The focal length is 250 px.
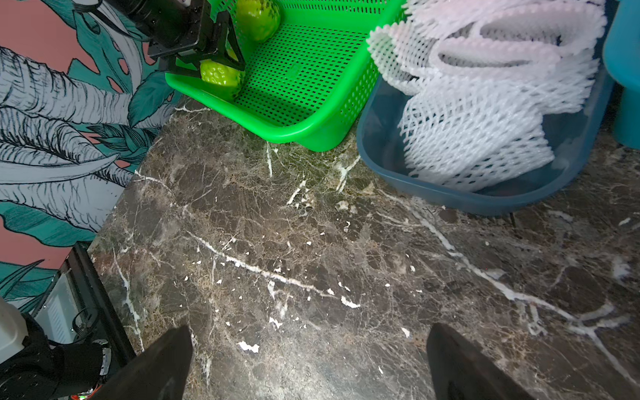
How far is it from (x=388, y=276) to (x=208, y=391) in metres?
0.252

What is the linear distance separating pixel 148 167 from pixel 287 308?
0.441 m

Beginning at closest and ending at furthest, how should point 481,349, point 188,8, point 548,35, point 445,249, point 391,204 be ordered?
point 548,35 < point 481,349 < point 445,249 < point 391,204 < point 188,8

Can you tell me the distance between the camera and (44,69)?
1.372ft

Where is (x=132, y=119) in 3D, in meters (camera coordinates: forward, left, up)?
(0.549, 0.431, 0.171)

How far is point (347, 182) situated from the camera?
31.5cm

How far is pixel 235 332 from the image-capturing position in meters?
0.311

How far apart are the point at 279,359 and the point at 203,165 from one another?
0.323 metres

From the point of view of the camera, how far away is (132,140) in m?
0.564

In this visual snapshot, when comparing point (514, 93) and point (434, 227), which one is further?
point (434, 227)

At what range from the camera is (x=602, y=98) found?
7.04 inches

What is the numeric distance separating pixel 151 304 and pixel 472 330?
431 mm

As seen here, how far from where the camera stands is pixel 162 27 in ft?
0.995

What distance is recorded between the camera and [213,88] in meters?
0.423

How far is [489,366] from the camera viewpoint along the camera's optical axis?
0.243 ft

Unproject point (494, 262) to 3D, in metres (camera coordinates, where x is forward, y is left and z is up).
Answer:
(0.231, -0.152, -0.050)

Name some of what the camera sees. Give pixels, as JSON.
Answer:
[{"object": "spare foam nets", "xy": [493, 83]}]

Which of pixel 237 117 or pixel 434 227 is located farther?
pixel 237 117
